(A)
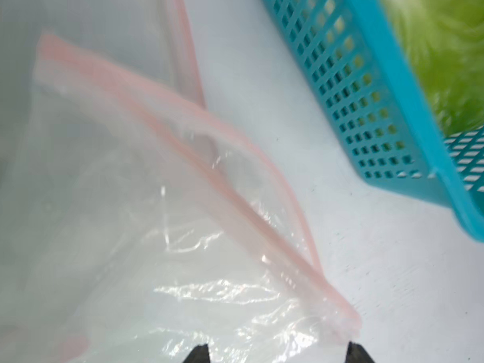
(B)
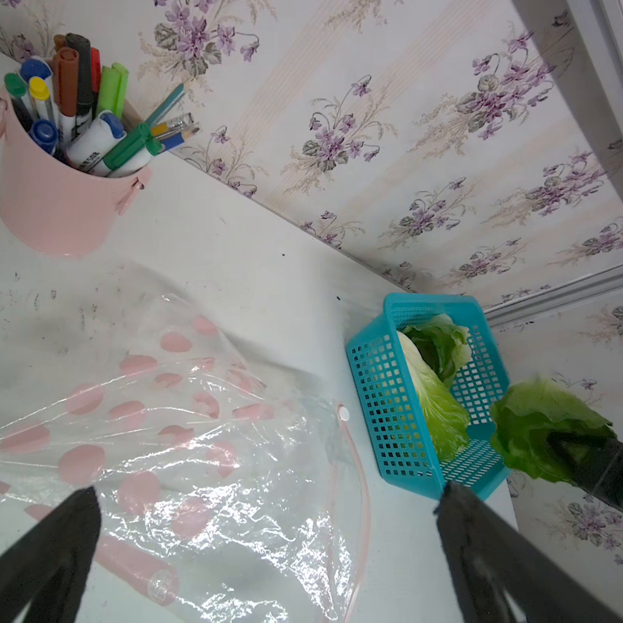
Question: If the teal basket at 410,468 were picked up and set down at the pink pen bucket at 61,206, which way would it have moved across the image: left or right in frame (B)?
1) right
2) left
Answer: 2

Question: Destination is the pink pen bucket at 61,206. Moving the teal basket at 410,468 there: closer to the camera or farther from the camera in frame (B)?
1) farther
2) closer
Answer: 2

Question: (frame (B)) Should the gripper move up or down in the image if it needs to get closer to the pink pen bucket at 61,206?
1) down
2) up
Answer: 2

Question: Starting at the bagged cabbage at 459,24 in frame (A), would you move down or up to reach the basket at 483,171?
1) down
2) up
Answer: 1

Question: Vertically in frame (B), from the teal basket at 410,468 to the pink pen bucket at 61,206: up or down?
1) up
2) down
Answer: 1

